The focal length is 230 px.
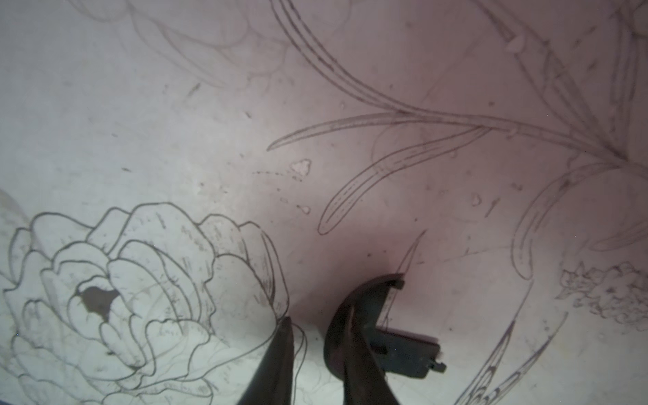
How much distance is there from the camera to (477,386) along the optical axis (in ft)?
0.38

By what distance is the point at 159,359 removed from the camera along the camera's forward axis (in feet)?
0.33

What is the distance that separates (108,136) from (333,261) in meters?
0.09

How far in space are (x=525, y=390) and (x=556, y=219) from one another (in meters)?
0.09

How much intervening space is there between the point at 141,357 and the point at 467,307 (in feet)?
0.47

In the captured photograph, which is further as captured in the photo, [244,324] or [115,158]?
[244,324]

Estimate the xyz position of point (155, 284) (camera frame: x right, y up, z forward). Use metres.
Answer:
(-0.066, -0.030, 0.089)

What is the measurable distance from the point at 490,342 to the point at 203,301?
12.7 cm

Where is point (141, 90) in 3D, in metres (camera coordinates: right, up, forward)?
(-0.056, 0.032, 0.069)

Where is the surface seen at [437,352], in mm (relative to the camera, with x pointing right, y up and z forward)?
(50, -62, 105)

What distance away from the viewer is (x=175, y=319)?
0.09 m

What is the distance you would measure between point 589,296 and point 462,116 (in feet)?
0.32

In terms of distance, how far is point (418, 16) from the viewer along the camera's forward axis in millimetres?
68

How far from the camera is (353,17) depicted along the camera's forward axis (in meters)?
0.07

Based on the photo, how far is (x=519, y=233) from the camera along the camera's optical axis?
0.301ft

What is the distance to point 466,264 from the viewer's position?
95 millimetres

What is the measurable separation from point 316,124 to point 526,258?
97 millimetres

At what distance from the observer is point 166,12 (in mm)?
64

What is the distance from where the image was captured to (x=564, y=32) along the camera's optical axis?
0.07m

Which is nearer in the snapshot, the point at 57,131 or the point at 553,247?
the point at 57,131
